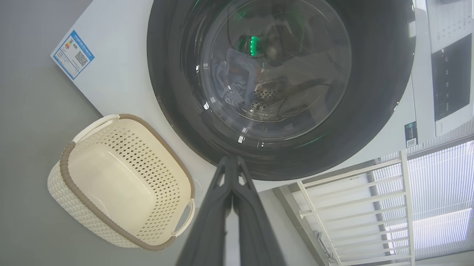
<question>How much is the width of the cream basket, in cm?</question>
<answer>Approximately 29.5cm</answer>
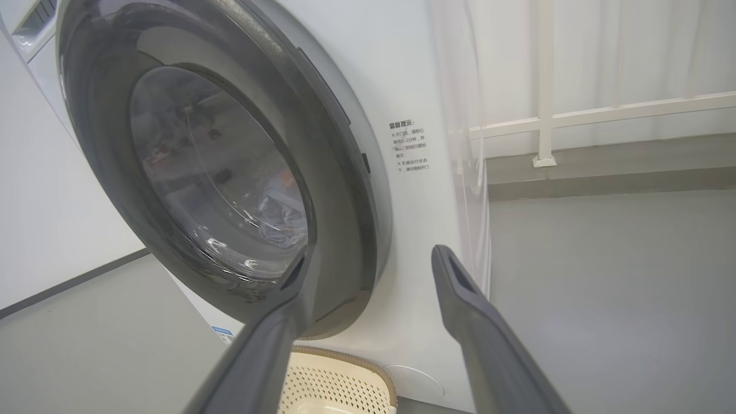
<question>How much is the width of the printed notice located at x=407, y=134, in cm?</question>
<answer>Approximately 3.1cm</answer>
